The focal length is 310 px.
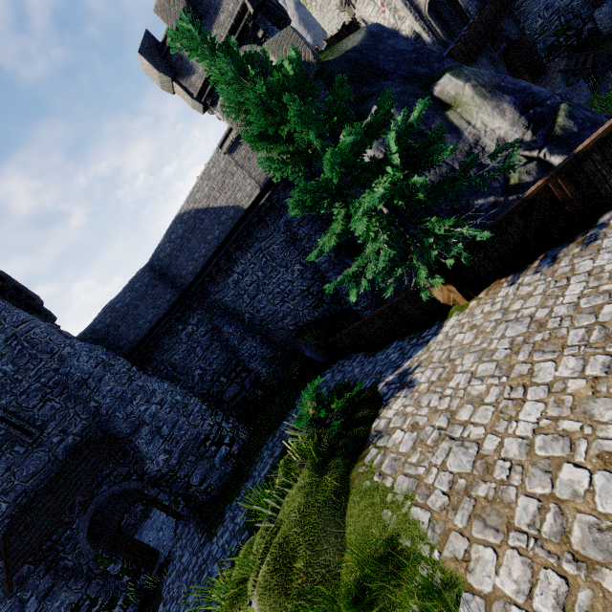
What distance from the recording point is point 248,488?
1331cm

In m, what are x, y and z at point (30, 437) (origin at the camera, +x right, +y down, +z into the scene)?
(-12.21, 5.82, 13.55)

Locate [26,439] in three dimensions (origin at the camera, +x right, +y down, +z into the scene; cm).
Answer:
(-1231, 587, 1347)

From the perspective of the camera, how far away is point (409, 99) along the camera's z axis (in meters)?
12.0

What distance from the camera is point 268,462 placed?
44.4ft

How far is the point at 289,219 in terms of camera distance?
15.0 meters

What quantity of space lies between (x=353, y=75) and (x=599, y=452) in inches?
590

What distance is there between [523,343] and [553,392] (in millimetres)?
1258

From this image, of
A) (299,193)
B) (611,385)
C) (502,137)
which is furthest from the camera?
(502,137)

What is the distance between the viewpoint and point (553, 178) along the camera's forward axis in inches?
273

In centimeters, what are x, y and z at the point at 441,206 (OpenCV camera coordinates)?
(495, -366, 1120)

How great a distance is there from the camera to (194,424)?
1584cm

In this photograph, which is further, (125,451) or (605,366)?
(125,451)

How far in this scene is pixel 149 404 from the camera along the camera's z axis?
1525cm

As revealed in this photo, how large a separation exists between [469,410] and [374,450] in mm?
1948

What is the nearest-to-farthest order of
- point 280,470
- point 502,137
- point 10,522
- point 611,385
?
point 611,385, point 280,470, point 502,137, point 10,522

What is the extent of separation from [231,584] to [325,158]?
9.09 metres

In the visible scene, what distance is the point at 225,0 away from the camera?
45.2 ft

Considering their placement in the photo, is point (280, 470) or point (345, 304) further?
point (345, 304)

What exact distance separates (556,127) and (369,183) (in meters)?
8.13

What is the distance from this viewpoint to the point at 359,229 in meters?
7.20

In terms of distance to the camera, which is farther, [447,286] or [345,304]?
[345,304]

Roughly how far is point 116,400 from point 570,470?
16.9 meters
